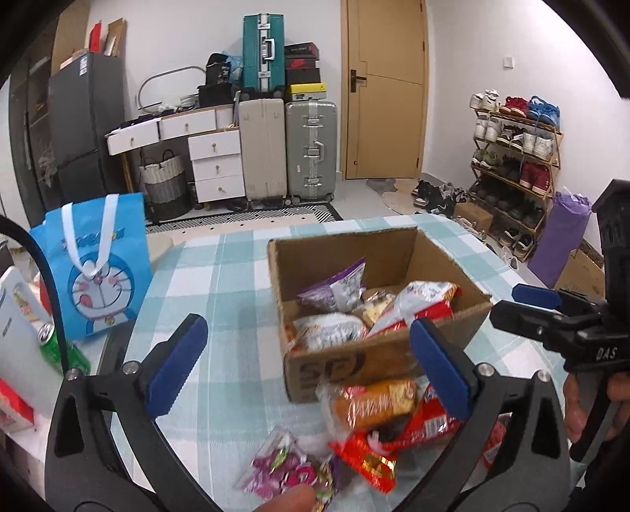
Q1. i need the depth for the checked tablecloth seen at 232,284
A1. 50 cm.

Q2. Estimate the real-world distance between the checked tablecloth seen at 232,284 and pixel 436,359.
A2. 48 cm.

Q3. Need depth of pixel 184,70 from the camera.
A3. 174 cm.

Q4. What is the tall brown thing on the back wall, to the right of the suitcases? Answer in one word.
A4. Door

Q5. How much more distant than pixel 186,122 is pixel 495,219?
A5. 29 cm.

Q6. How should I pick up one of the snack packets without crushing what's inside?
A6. Grip the wrapper's edge gently.

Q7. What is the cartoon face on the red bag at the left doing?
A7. The bag is blue; the face is smiling.

